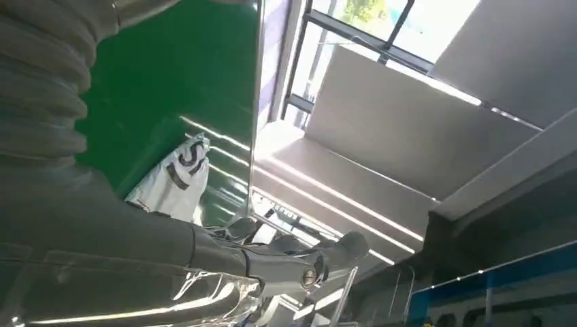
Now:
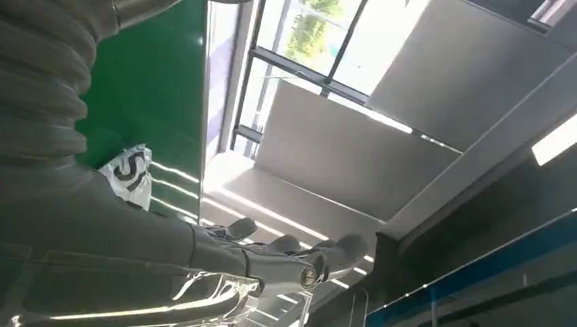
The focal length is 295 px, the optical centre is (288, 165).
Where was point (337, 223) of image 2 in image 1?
[387, 199]
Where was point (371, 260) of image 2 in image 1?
[421, 239]
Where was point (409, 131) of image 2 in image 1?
[478, 103]
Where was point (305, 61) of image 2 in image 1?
[363, 26]
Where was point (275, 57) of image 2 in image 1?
[331, 21]
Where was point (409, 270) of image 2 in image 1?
[463, 253]
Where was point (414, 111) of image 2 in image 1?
[484, 83]
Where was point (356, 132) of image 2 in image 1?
[415, 103]
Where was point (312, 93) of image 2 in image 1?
[369, 60]
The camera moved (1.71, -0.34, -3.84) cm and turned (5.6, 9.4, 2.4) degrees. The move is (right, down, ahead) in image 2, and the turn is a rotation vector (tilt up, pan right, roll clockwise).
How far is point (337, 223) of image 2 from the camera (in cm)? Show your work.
Match in image 1: (387, 199)
Lens distortion: small
With the camera's turn undone = (387, 199) rotated by (-5.6, -9.4, -2.4) degrees = (338, 224)
Parallax in x = 338 - 337 = 1 px, too small to triangulate
Depth by eye: about 442.4 cm
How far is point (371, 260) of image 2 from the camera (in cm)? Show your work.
Match in image 1: (421, 239)
Lens distortion: small
With the camera's turn undone = (421, 239) rotated by (-5.6, -9.4, -2.4) degrees = (373, 261)
Parallax in x = 373 - 371 = 2 px, too small to triangulate
Depth by eye: about 412.0 cm
